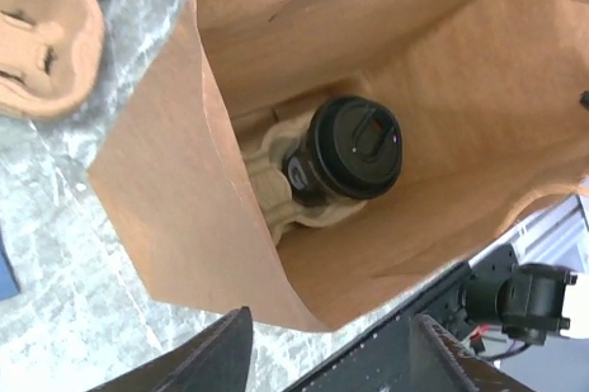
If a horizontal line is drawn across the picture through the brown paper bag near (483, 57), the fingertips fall below it.
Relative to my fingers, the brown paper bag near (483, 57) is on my right.
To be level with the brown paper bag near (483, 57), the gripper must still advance 0.277 m.
